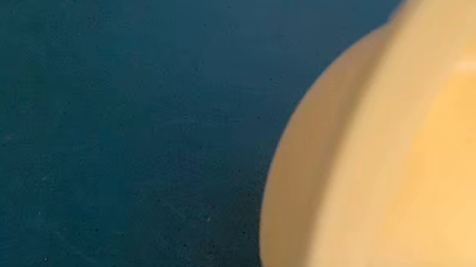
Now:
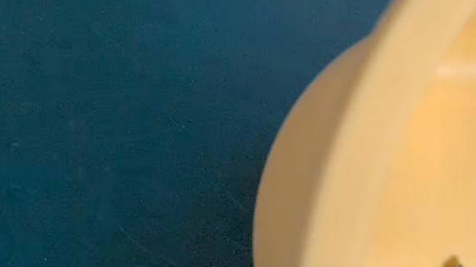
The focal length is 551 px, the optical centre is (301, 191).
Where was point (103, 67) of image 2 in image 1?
[40, 84]
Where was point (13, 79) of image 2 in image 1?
out of view
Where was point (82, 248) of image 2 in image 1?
[21, 257]
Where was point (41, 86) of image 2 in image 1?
out of view
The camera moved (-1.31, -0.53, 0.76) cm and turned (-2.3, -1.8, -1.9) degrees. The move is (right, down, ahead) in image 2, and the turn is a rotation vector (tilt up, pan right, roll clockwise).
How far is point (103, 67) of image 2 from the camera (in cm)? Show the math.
In image 1: (40, 84)
Lens distortion: small, but non-square pixels can throw off triangulation
Depth ≈ 13.4 cm
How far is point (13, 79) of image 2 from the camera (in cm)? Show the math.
In image 1: out of view, so can't triangulate
Depth ≈ 12.9 cm
